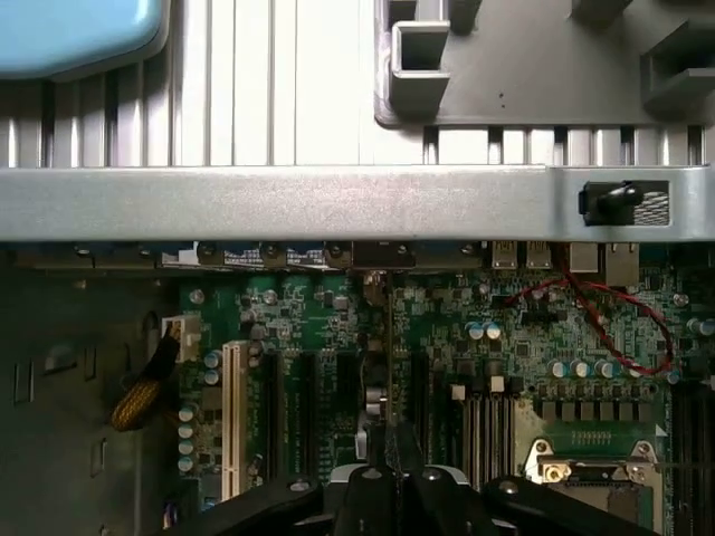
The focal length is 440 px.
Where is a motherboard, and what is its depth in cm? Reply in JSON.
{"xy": [499, 373], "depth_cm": 23.9}
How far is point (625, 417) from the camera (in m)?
0.235
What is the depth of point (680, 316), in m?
0.242
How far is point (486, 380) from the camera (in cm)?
23.3
